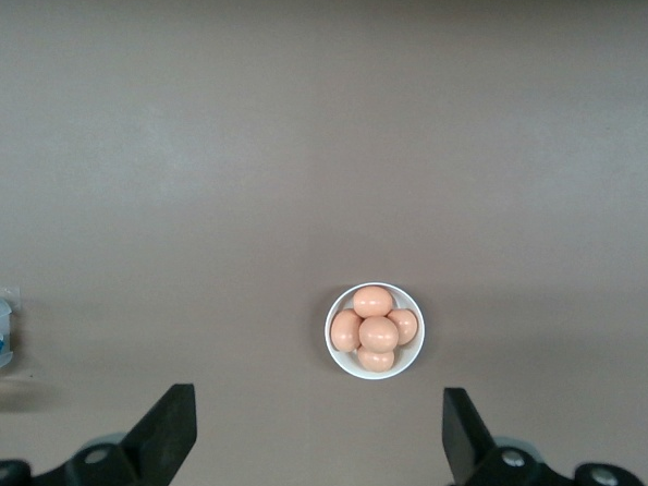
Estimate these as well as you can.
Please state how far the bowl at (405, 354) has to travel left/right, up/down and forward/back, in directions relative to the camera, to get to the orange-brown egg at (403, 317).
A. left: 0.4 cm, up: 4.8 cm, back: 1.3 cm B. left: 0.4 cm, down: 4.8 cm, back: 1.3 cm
A
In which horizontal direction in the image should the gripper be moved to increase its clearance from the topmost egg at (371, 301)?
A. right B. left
B
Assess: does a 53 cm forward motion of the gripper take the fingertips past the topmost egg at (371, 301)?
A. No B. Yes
B
